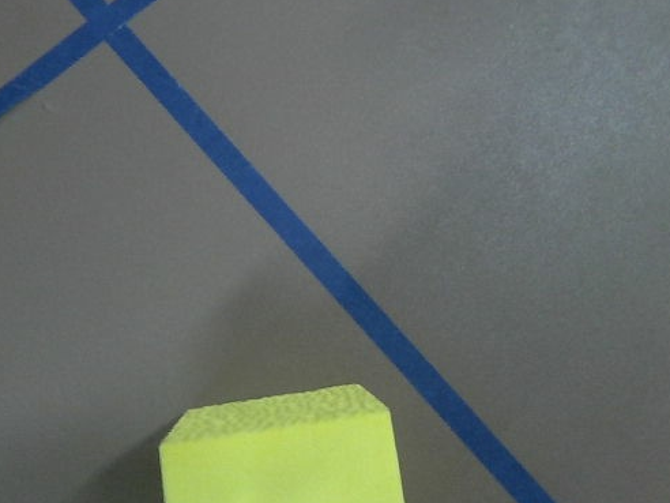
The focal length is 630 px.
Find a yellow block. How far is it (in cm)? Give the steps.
Position in the image: (281, 476)
Endpoints: (165, 494), (398, 469)
Size in the image = sqrt((398 - 165)**2 + (494 - 469)**2) = 234 px
Real size ~ 5.9 cm
Depth = focal length * real size / size in the image = 630 * 5.9 / 234 = 15.9 cm
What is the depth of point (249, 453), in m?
0.16
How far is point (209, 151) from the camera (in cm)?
23.1
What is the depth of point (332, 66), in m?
0.24
